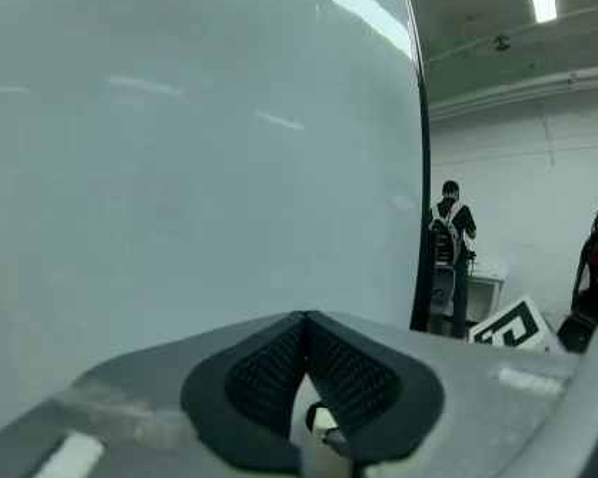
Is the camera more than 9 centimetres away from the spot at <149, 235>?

yes

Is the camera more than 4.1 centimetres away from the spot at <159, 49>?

yes

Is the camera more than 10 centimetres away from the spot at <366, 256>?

yes

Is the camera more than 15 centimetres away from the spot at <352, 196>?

yes

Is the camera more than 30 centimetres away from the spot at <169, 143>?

no

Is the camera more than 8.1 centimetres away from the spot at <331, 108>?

yes

